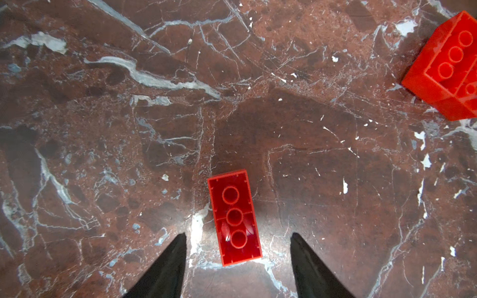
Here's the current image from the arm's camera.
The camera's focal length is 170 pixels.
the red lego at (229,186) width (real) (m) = 0.032
